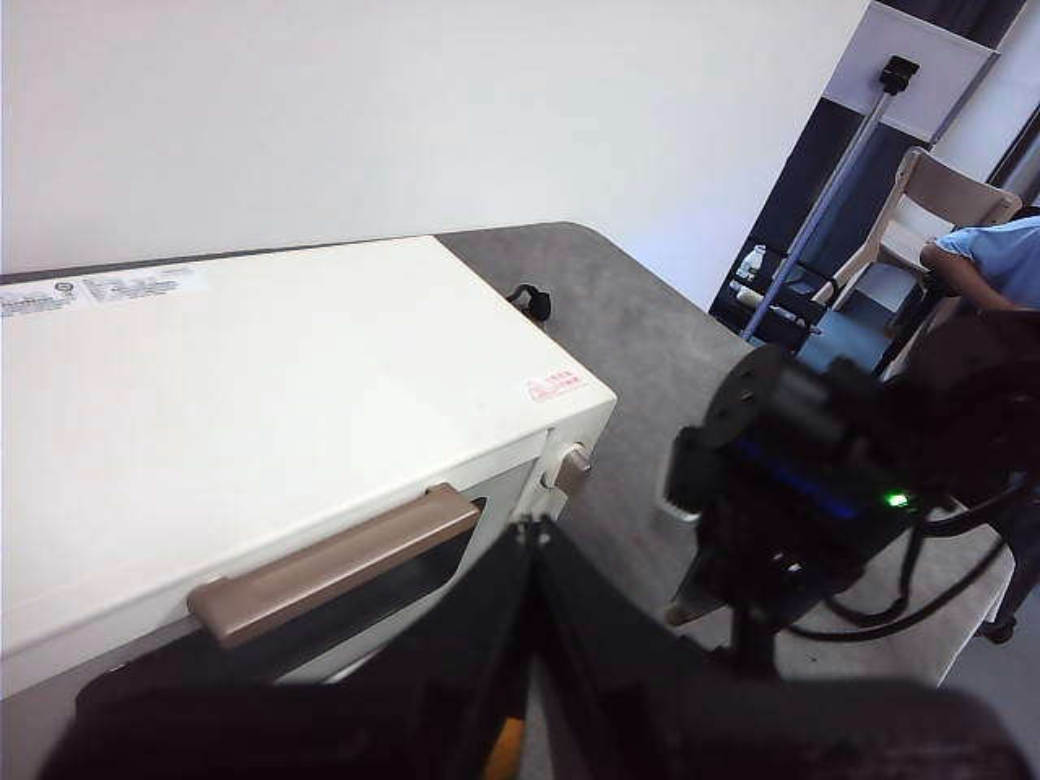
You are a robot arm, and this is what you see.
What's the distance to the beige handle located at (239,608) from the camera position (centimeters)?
I'd say 29.0cm.

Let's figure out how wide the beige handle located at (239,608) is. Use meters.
The beige handle located at (239,608): about 0.024m.

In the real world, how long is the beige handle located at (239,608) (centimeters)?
Roughly 13.4cm.

